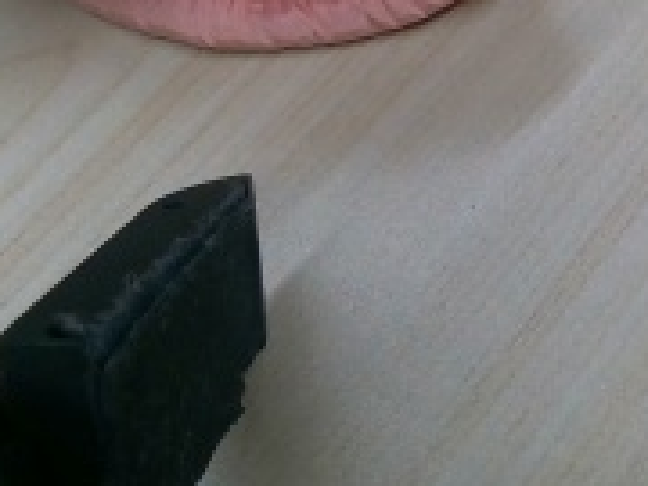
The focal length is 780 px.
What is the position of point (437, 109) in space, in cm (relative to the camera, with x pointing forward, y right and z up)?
(11.7, 1.7, 2.0)

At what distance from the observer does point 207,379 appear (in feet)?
0.266

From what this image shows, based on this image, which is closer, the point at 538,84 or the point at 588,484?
the point at 588,484

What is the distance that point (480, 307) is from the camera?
10.4 cm

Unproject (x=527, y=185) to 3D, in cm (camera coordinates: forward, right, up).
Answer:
(10.9, 2.9, 0.8)

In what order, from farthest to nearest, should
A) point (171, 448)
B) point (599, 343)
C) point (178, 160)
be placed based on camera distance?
point (178, 160) → point (599, 343) → point (171, 448)

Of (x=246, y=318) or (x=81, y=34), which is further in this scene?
(x=81, y=34)

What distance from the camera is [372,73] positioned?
122 millimetres

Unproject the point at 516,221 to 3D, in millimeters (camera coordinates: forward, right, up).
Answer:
(108, 27, 3)

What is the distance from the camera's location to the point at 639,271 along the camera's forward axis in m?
0.101

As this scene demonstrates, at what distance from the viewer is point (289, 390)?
0.345 ft

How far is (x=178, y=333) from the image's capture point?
0.075m

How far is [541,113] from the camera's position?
0.113 m

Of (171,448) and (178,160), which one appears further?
(178,160)

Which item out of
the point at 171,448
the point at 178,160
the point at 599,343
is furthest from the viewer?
the point at 178,160

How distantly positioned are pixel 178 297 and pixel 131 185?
5.1 centimetres

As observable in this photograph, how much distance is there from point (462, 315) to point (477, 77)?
1.51 inches

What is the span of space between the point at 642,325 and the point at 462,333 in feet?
0.078

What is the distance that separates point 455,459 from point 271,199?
0.044 meters

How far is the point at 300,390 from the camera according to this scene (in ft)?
0.344

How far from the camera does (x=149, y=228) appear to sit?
8.1 cm
